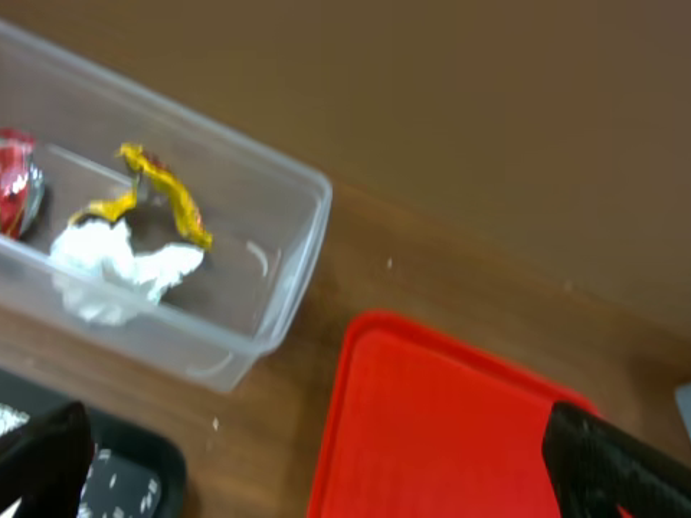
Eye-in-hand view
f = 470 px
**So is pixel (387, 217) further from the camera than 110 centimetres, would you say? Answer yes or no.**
no

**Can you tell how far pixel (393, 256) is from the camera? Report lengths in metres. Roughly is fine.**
0.53 metres

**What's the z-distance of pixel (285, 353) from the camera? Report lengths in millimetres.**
398 millimetres

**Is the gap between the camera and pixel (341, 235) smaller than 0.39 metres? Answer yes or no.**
no

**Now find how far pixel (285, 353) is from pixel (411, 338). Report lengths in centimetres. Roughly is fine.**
13 centimetres

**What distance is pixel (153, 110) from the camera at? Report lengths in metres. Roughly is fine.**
0.38 metres

